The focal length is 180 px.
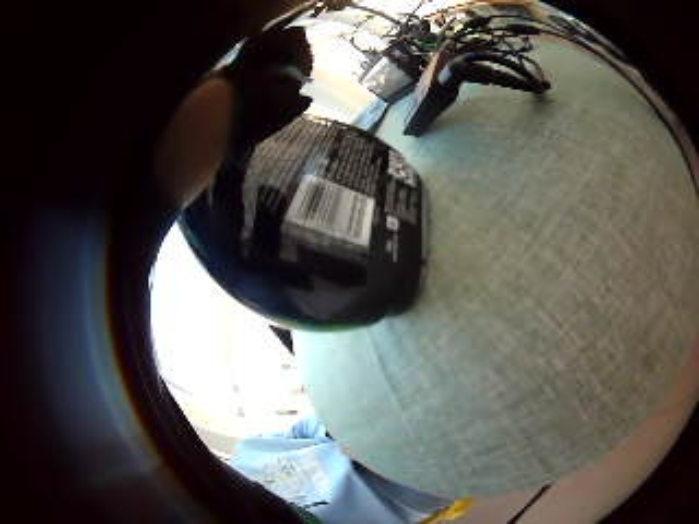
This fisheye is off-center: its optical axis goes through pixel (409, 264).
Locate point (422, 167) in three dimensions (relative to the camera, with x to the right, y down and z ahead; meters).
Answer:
(0.011, -0.084, 0.141)

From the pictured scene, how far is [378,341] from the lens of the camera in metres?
0.123

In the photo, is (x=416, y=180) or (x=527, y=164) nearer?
(x=527, y=164)

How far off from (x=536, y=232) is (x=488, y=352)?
0.193ft

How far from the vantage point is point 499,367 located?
6.3cm

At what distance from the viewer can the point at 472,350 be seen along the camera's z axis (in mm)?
75

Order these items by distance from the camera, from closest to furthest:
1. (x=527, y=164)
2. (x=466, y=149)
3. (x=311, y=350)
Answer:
(x=527, y=164) → (x=466, y=149) → (x=311, y=350)

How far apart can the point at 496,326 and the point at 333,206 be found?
9.7 centimetres

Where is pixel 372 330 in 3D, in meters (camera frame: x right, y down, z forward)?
(-0.029, 0.052, 0.131)

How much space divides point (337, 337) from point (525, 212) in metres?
0.195

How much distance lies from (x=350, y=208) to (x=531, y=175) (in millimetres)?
98

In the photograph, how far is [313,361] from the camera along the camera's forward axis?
0.221 metres

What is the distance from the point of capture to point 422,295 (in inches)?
4.21

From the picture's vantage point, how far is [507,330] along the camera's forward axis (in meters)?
0.067

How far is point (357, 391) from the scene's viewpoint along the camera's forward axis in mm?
124

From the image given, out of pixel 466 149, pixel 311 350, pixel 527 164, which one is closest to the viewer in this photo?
pixel 527 164

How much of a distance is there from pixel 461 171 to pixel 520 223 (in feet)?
0.189

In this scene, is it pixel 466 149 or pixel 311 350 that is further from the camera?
pixel 311 350

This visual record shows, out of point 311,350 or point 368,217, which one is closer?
point 368,217

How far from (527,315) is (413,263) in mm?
67

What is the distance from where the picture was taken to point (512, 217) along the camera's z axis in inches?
3.06

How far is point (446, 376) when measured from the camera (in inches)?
3.11

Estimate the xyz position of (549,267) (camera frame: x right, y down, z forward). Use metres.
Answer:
(0.059, 0.001, 0.060)
